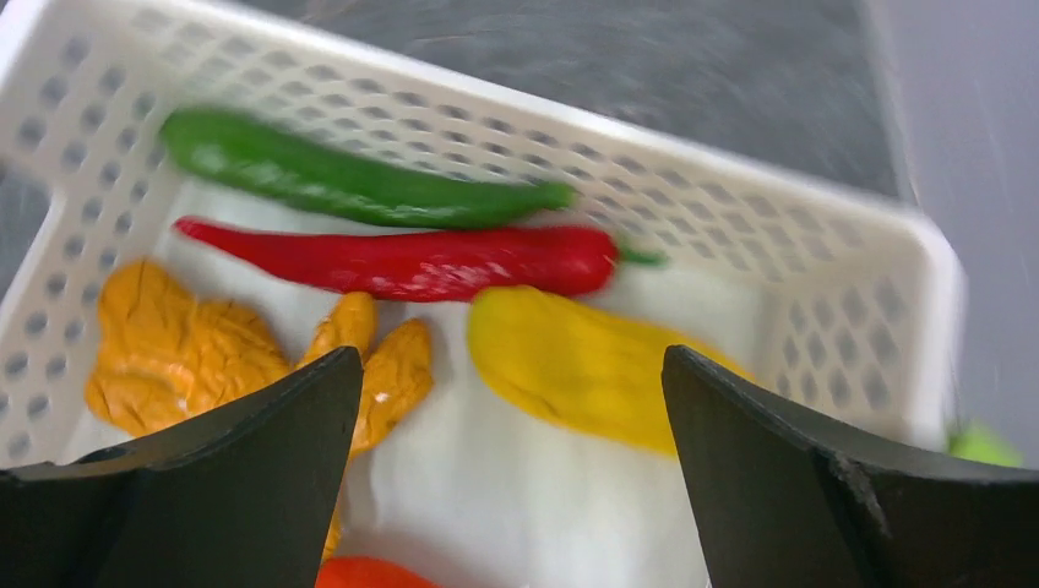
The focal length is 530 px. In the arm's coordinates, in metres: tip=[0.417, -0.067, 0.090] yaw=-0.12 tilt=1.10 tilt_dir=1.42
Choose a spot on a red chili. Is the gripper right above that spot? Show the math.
Red chili: at (438, 266)
Spot straight below the gripper: (505, 366)
Gap right in the picture ≈ -0.027 m
Gap up in the picture ≈ 0.040 m
Picture right, in the arm's axes = (cos(yaw), sin(yaw)) = (cos(-0.12), sin(-0.12)) = (0.993, -0.120)
Picture up, in the arm's axes = (-sin(yaw), cos(yaw)) = (0.120, 0.993)
Move = gap right × picture right + gap up × picture up = -0.027 × (0.993, -0.120) + 0.040 × (0.120, 0.993) = (-0.022, 0.043) m
Target = tip + move = (0.417, -0.067) + (-0.022, 0.043) = (0.395, -0.024) m
Distance to move = √((-0.022)² + 0.043²) = 0.048 m
Lined up (within 0.02 m)? 0.048 ≥ 0.02, so no
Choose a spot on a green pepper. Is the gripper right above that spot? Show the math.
Green pepper: at (228, 147)
Spot straight below the gripper: (505, 366)
Gap right in the picture ≈ -0.107 m
Gap up in the picture ≈ 0.083 m
Picture right, in the arm's axes = (cos(yaw), sin(yaw)) = (cos(-0.12), sin(-0.12)) = (0.993, -0.120)
Picture up, in the arm's axes = (-sin(yaw), cos(yaw)) = (0.120, 0.993)
Move = gap right × picture right + gap up × picture up = -0.107 × (0.993, -0.120) + 0.083 × (0.120, 0.993) = (-0.096, 0.095) m
Target = tip + move = (0.417, -0.067) + (-0.096, 0.095) = (0.321, 0.028) m
Distance to move = √((-0.096)² + 0.095²) = 0.135 m
Lined up (within 0.02 m)? 0.135 ≥ 0.02, so no
